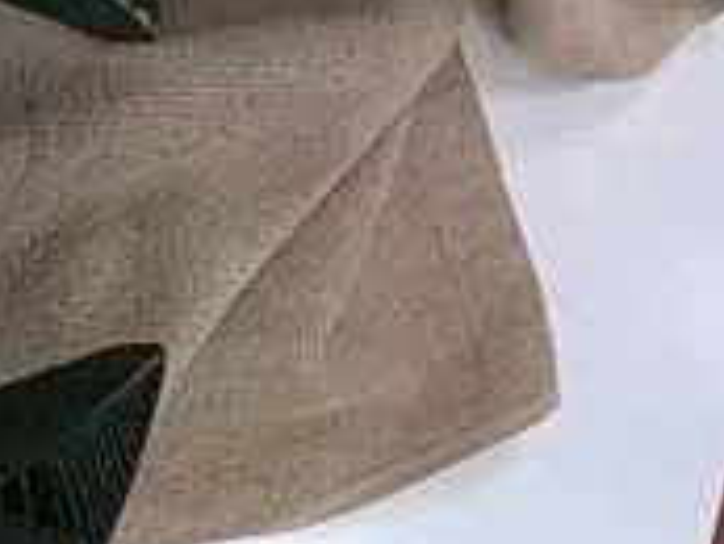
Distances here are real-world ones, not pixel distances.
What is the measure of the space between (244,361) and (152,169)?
6.4 centimetres

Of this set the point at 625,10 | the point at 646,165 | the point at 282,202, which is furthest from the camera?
the point at 646,165

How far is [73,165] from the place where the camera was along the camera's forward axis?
23.3 centimetres

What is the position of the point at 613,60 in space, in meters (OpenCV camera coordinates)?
(0.103, -0.086, 0.356)

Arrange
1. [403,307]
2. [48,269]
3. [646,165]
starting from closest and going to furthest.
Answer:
1. [48,269]
2. [403,307]
3. [646,165]

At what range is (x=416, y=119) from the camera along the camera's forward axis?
309 millimetres

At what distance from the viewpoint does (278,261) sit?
278 mm

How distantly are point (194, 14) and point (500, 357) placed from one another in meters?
0.161

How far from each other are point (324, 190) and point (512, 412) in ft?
0.375

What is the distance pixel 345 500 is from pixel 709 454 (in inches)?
9.25

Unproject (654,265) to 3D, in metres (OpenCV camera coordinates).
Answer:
(0.135, -0.003, 0.407)

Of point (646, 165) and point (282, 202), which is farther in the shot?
point (646, 165)

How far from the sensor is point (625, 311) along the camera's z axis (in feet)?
1.298

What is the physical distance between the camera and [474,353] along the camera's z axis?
1.089 ft

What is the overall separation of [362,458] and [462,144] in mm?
113

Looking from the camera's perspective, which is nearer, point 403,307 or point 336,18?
point 336,18

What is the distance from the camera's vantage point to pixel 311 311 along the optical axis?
0.285 m

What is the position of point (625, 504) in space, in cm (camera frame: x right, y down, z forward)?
(11.9, 10.5, 40.7)

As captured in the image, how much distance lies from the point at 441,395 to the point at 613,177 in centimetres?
12.9

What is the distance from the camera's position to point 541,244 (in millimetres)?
356

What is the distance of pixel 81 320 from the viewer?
0.242 metres

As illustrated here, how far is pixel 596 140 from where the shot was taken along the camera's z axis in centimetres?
37.2

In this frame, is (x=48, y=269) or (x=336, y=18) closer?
(x=48, y=269)
